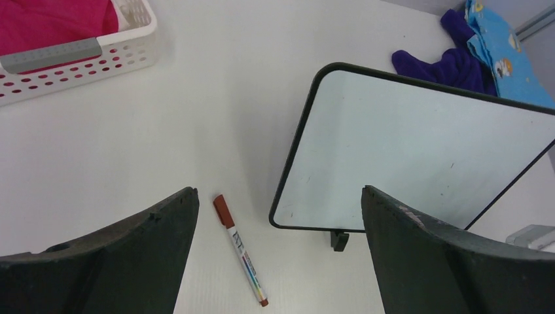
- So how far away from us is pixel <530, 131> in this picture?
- Roughly 30.3 cm.
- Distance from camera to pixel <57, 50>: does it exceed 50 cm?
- No.
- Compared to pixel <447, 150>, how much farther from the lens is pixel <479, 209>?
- Roughly 7.4 cm.
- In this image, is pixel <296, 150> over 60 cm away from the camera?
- No.
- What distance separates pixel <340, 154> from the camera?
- Roughly 28.5 cm.
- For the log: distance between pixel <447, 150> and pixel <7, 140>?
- Roughly 47.4 cm.
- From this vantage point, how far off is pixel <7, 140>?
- Roughly 30.1 cm.
